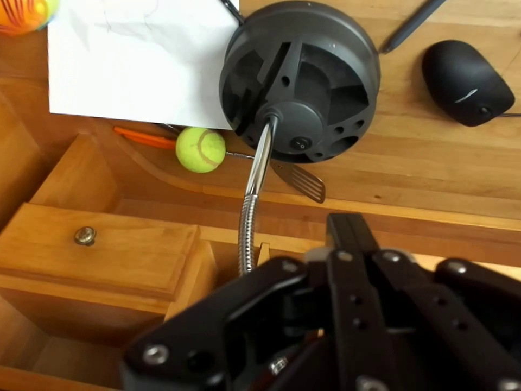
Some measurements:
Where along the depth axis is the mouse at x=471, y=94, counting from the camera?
Around 39.0 centimetres.
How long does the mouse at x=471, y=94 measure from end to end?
I make the mouse at x=471, y=94 about 9.9 centimetres.
